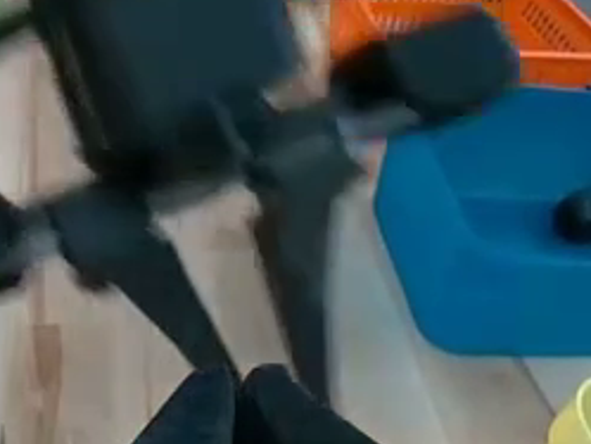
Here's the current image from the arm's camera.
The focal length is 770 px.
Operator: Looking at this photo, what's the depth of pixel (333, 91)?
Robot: Approximately 23.0 centimetres.
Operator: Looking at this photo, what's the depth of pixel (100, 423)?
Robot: Approximately 28.0 centimetres.
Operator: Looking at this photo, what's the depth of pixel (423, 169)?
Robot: Approximately 35.0 centimetres.
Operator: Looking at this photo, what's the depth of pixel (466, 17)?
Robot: Approximately 22.4 centimetres.
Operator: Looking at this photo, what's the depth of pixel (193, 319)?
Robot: Approximately 21.3 centimetres.
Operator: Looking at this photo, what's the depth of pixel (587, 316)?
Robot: Approximately 34.5 centimetres.
